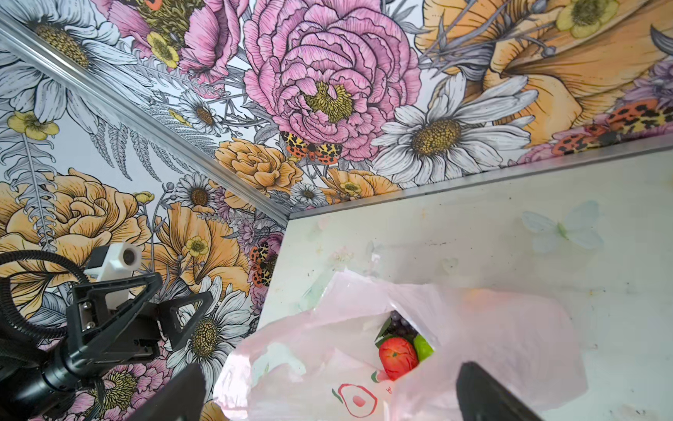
1. Does point 632,276 or point 452,255 sit farther from the camera?
(A) point 632,276 (B) point 452,255
B
2. Does point 580,307 or point 134,178 sit farther from the camera?
(A) point 580,307 (B) point 134,178
B
3. Does point 263,171 or point 171,36 sit farther from the camera?
(A) point 263,171 (B) point 171,36
A
4. How far back from the lens is point 569,127?
(A) 221 mm (B) 472 mm
B
5. Based on this photo, what's the distance between point 452,255 and point 569,127?
(A) 448 mm (B) 286 mm
B
